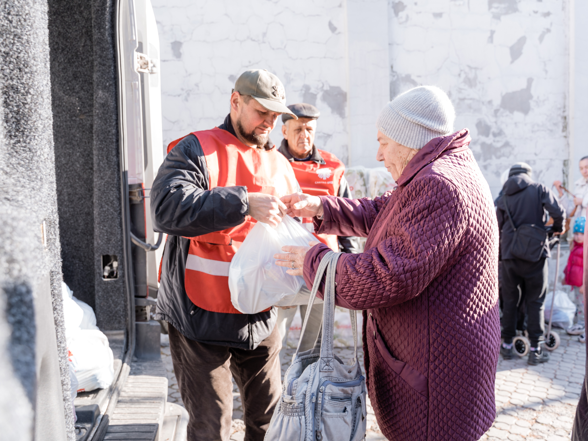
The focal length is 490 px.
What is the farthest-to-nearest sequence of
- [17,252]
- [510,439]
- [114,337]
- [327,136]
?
[327,136] > [510,439] > [114,337] > [17,252]

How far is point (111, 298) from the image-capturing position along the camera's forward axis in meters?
2.66

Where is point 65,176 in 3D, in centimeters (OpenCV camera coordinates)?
(-127, -24, 272)

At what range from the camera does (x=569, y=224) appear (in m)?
6.55

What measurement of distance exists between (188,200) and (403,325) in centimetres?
92

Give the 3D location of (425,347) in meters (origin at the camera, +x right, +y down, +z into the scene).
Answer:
(0.41, 0.40, 1.52)

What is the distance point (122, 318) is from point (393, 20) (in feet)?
16.7

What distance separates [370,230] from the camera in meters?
1.92

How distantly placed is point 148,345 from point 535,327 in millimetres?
3878

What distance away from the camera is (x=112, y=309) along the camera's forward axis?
105 inches

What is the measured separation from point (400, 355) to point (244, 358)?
0.95 metres

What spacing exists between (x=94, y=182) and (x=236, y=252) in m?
0.97

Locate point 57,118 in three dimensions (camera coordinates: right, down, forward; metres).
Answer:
(-1.28, -0.55, 2.66)

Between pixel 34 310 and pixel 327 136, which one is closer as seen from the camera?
pixel 34 310

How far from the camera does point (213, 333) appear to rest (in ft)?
6.83

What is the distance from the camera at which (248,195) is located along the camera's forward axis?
1.97 metres

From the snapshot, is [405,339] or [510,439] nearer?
[405,339]

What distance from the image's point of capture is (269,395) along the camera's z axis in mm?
2341

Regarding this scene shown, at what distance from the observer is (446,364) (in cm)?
150

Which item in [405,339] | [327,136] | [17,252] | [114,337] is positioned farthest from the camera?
[327,136]

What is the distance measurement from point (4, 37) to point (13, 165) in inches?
6.8

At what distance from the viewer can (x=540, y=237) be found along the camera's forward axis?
4.79 meters

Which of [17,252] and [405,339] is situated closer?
[17,252]
